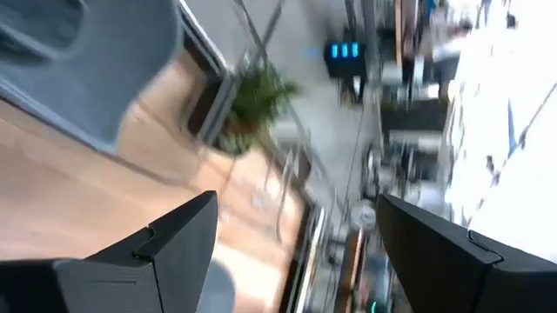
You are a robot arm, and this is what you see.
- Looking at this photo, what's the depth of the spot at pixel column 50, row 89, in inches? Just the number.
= 8.4
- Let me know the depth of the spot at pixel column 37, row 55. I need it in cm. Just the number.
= 20.3
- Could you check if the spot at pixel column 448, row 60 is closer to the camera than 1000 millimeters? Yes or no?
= no
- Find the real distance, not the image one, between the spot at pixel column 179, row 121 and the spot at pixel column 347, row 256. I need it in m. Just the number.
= 1.650
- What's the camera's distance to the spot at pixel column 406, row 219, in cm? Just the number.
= 8.5
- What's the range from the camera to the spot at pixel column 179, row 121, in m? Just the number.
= 0.348
